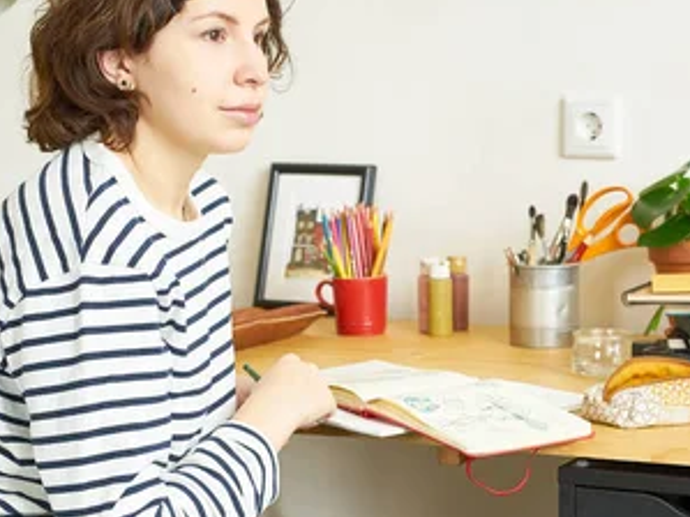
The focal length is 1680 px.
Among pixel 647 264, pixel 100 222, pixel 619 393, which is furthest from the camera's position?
pixel 647 264

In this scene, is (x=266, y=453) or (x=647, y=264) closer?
(x=266, y=453)

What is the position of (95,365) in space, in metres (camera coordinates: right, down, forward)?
(-0.19, 0.08, 1.28)

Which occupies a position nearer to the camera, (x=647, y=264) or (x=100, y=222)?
(x=100, y=222)

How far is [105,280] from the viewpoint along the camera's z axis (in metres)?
1.30

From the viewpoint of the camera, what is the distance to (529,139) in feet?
7.23

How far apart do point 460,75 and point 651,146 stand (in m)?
0.28

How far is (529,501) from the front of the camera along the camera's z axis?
2.25 metres

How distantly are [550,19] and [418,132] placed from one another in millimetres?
242

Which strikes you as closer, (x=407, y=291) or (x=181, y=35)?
(x=181, y=35)

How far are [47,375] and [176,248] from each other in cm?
19

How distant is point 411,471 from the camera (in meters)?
2.34

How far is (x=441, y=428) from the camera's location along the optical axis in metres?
1.57

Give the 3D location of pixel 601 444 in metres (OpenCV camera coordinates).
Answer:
(0.24, 0.17, 1.54)

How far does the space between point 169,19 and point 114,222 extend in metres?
0.20

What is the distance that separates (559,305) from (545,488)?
34 cm

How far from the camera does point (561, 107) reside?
2.17 metres

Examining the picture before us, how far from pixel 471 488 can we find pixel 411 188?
1.37 feet

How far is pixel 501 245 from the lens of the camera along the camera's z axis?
224 cm

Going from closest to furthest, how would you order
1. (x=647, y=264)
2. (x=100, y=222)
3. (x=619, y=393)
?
(x=100, y=222) → (x=619, y=393) → (x=647, y=264)

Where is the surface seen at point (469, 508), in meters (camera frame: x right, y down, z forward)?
(0.17, 0.34, 2.29)

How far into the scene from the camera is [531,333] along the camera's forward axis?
78.9 inches

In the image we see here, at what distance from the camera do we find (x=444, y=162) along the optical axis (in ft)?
7.43
